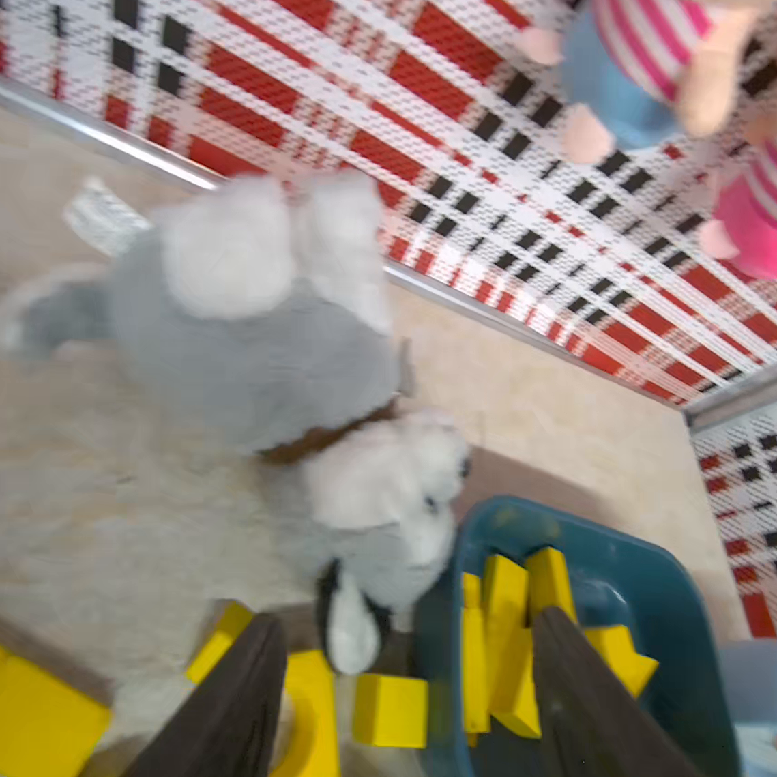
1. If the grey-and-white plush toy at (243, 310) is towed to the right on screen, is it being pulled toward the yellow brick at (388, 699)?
yes
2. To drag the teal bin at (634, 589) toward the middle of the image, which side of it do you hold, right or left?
left
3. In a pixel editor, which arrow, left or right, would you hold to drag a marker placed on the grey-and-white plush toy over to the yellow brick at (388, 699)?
right
